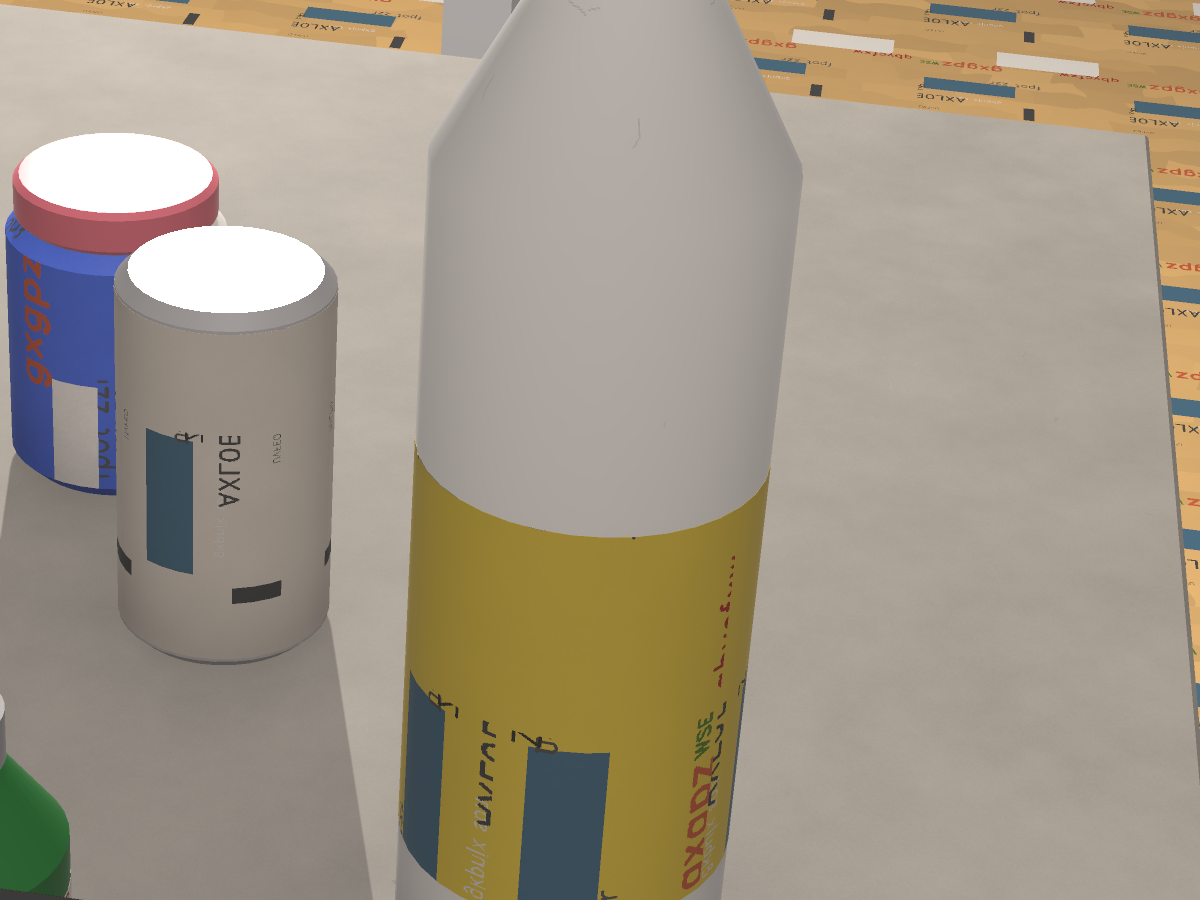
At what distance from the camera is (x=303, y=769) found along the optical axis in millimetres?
862

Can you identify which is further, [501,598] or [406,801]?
[406,801]

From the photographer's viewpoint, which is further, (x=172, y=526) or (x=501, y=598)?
(x=172, y=526)

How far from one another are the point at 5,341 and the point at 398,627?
0.233 metres

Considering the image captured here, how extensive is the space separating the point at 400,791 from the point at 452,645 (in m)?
0.069

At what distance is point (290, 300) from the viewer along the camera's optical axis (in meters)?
0.855

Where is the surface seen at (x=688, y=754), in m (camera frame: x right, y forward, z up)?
(0.022, 0.732, -0.076)

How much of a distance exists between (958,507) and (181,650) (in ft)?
0.929

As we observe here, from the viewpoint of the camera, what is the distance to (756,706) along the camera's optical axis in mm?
906

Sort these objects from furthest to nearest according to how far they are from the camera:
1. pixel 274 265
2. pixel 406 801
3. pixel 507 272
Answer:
pixel 274 265 > pixel 406 801 > pixel 507 272

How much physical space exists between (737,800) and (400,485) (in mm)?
202

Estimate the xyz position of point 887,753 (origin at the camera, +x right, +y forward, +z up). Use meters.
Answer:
(0.087, 0.889, -0.092)

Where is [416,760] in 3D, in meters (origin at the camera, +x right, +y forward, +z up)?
(-0.047, 0.750, -0.079)

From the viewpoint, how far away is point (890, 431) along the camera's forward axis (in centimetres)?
106.5

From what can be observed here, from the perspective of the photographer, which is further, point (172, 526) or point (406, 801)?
point (172, 526)

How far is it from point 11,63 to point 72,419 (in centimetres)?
38.0

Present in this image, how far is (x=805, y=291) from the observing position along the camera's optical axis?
1.159 metres

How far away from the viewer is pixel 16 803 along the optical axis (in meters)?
0.678

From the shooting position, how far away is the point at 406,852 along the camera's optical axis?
0.770m

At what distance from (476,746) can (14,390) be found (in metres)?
0.320

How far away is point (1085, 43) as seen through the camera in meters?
3.968

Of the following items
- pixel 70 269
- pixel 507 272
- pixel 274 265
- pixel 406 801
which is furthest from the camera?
pixel 70 269

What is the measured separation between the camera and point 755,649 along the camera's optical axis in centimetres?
93.4
